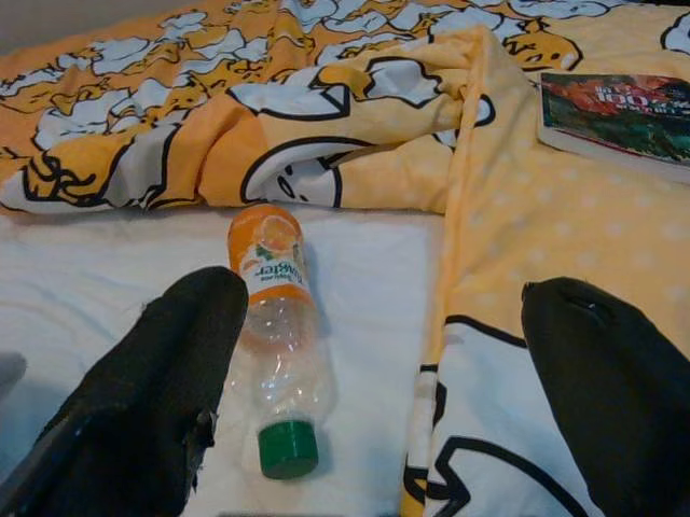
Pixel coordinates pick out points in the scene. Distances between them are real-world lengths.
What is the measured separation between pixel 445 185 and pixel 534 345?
251 mm

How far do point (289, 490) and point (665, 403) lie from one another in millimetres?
209

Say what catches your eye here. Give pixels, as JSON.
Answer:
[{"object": "clear plastic bottle", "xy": [274, 324]}]

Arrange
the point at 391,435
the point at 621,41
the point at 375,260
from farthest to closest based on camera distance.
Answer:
the point at 621,41, the point at 375,260, the point at 391,435

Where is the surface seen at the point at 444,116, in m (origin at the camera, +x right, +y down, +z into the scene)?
(0.084, -0.124, 0.386)

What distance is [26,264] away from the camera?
0.386 metres

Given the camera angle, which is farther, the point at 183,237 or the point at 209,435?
the point at 183,237

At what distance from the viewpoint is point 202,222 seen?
39.8cm

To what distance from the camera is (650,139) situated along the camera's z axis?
0.342 metres

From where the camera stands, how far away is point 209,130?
358 millimetres

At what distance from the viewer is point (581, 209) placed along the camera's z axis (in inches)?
11.54

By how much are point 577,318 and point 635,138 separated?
33.7 cm

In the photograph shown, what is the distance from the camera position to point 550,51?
54.4 centimetres

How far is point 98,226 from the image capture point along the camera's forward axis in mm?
413

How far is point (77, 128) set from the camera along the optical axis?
1.839 feet

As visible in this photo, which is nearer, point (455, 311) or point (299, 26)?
point (455, 311)

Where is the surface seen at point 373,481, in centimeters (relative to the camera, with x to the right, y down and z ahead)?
(1.2, 11.7, 22.5)

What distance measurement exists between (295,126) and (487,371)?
232 mm
